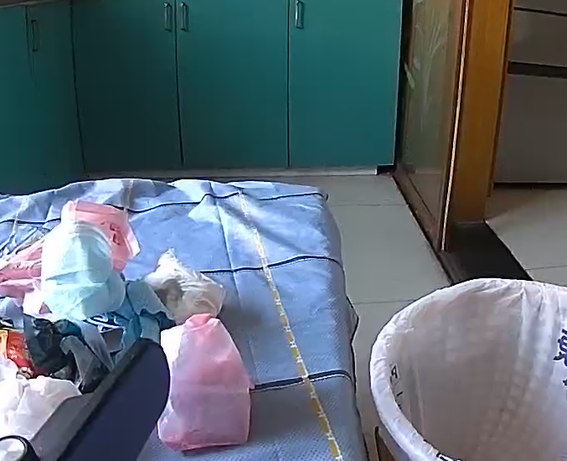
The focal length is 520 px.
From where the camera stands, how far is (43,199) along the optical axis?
0.645m

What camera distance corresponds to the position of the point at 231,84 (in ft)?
6.179

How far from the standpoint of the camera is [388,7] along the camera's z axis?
1.755m

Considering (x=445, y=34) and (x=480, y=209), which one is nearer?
(x=445, y=34)

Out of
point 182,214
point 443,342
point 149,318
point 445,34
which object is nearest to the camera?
point 149,318

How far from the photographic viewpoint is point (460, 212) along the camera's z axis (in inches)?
63.15

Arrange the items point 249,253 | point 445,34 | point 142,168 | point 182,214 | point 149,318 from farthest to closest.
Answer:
point 142,168
point 445,34
point 182,214
point 249,253
point 149,318

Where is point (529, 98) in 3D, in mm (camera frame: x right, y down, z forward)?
(913, -495, 1732)

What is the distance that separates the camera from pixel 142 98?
1899 millimetres

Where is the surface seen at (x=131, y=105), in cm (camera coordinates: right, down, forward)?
(-60.5, -46.9, 190.9)

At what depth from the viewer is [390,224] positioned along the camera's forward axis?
1.689m

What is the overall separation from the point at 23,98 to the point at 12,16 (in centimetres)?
26.1

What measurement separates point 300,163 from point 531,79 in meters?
0.956

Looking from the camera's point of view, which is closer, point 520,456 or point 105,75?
point 520,456

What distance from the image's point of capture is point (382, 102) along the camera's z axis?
192.6cm

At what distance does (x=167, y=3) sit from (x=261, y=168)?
2.422 ft

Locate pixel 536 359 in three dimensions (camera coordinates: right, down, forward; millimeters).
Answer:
(266, 145, 496)

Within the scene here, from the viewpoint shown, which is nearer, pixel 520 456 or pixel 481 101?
pixel 520 456

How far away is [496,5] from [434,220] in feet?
2.272

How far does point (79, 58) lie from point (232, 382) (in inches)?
72.75

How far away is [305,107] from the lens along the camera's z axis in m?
1.928

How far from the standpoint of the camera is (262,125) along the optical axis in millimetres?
1958

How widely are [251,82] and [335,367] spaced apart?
1.639 meters
